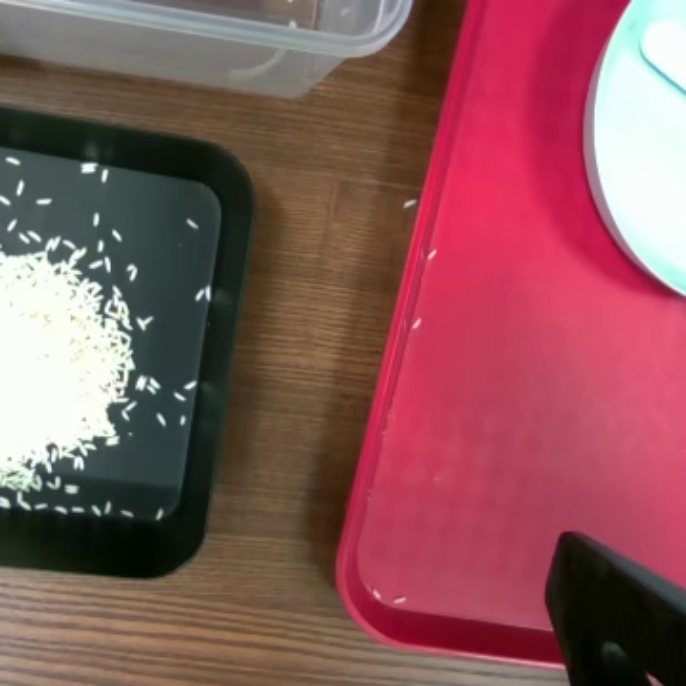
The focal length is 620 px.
lateral correction for the red tray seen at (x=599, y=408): right
the red tray depth (m): 0.330
